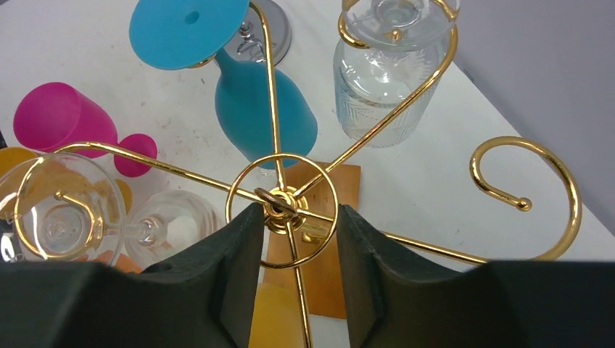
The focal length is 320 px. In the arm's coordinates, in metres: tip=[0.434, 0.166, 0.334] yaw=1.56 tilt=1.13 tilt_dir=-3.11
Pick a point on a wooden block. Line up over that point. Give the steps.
Wooden block: pixel (321, 270)
Going straight down, the gripper lands at: (319, 240)
Gap right in the picture ≈ 0.003 m
Gap up in the picture ≈ -0.041 m
Picture right, in the arm's axes = (cos(yaw), sin(yaw)) = (cos(1.56), sin(1.56)) = (0.011, 1.000)
Picture up, in the arm's axes = (-sin(yaw), cos(yaw)) = (-1.000, 0.011)
Move = gap right · picture right + gap up · picture up = 0.003 · (0.011, 1.000) + (-0.041) · (-1.000, 0.011) = (0.041, 0.003) m
Target = tip + move = (0.434, 0.166) + (0.041, 0.003) = (0.475, 0.169) m
Length of the move = √(0.041² + 0.003²) = 0.041 m
Lined up to begin with (within 0.02 m)? 0.041 ≥ 0.02, so no
